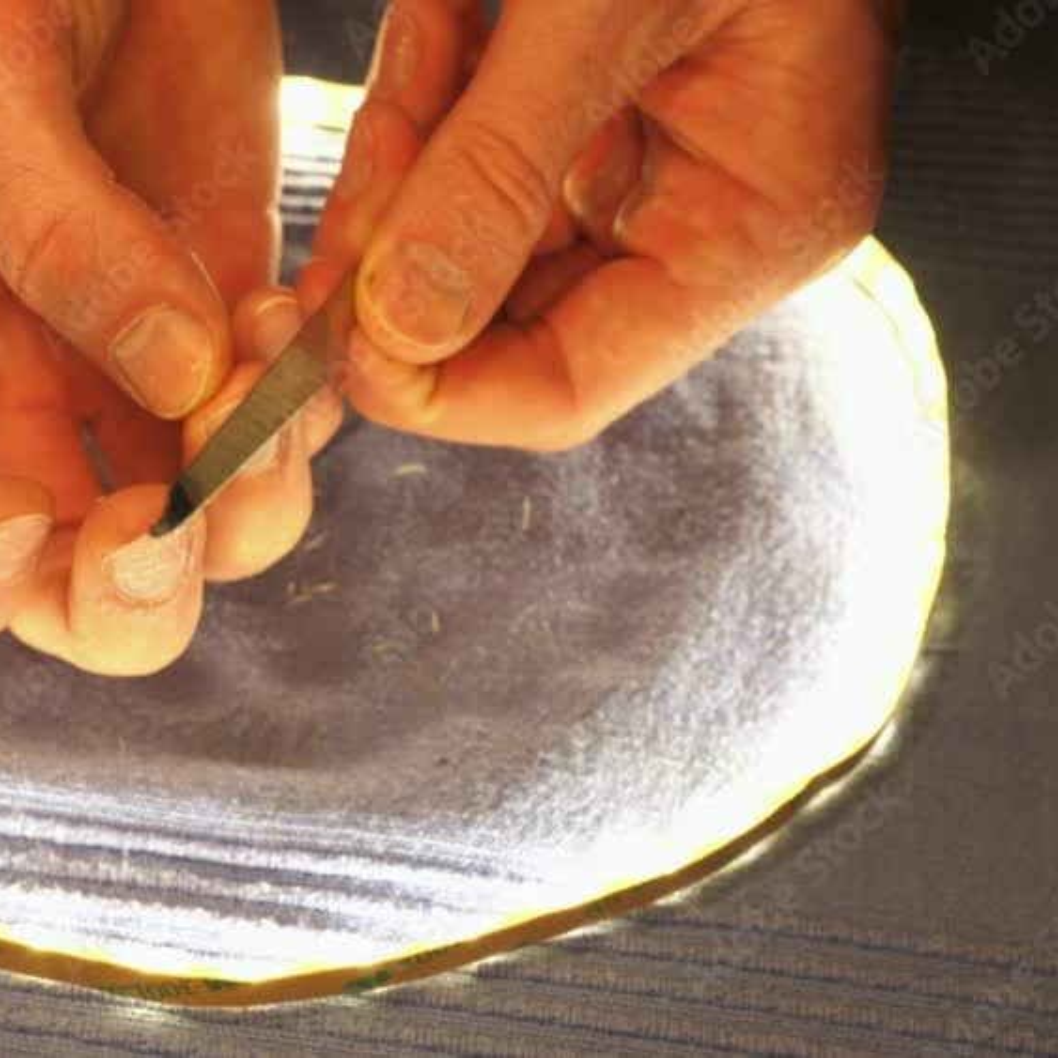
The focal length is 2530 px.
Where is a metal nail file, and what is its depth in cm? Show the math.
Pixel: (265, 408)
Edges: (158, 534), (356, 275)
Size in pixels = sqrt((356 - 158)^2 + (534 - 275)^2) = 326 px
True size: about 5.0 cm
Distance = focal length * true size / size in pixels = 2530 * 5.0 / 326 = 38.8 cm
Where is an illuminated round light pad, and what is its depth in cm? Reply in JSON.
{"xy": [301, 694], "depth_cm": 47.8}
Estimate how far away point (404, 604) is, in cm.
48.9
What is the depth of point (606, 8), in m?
0.437
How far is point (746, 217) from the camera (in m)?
0.479
